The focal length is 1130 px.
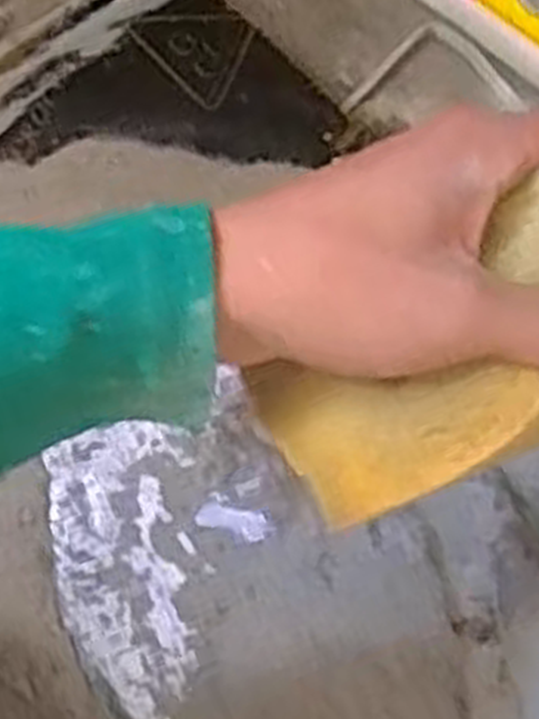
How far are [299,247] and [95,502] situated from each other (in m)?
0.386

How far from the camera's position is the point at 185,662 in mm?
630

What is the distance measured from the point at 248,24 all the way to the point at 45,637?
17.38 inches

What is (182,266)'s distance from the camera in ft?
0.957

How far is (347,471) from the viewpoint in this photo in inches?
13.03

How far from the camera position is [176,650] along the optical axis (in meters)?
0.631

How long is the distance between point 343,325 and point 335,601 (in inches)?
14.81

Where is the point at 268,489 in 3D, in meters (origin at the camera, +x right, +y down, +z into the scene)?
(-0.002, 0.075, 0.660)

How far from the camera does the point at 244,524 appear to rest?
657mm

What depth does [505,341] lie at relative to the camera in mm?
302

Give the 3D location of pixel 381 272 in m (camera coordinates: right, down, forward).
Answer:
(0.029, -0.023, 0.295)

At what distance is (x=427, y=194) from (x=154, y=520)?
38.9cm

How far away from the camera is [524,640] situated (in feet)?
1.914

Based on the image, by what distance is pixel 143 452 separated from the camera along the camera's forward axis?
661 millimetres

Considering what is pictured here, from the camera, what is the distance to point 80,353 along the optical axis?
29.8cm

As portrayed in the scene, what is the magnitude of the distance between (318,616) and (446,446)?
0.349 metres

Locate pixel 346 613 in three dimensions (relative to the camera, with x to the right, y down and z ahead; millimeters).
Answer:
(42, 141, 640)
